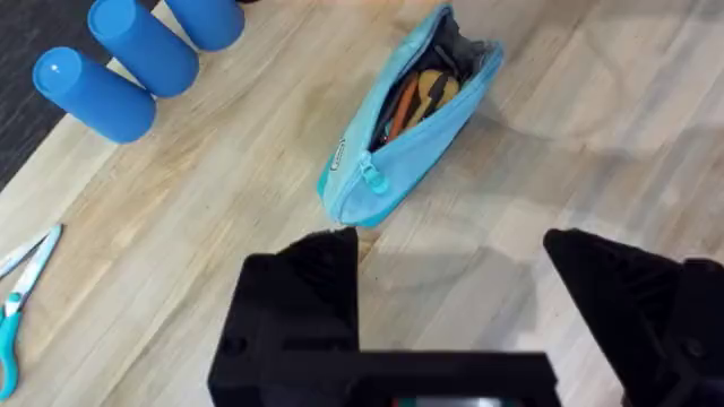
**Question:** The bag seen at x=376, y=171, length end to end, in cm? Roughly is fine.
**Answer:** 23 cm.

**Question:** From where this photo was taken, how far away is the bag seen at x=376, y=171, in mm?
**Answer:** 358 mm.

